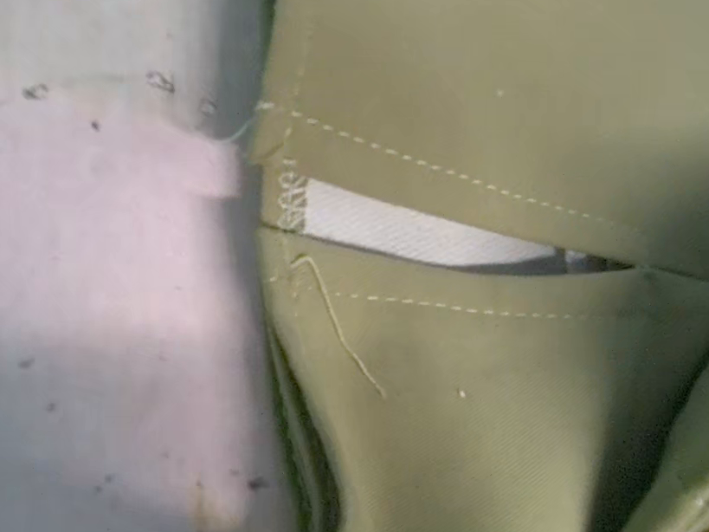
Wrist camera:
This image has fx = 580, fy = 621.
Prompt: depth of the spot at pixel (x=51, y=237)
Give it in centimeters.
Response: ~8.9 cm

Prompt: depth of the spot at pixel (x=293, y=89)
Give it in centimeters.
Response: ~10.1 cm

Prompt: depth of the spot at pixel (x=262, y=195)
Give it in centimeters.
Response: ~10.3 cm

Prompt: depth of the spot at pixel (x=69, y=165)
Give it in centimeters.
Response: ~9.2 cm

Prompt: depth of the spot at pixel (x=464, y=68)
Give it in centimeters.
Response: ~11.6 cm

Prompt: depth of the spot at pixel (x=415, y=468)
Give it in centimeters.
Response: ~10.4 cm

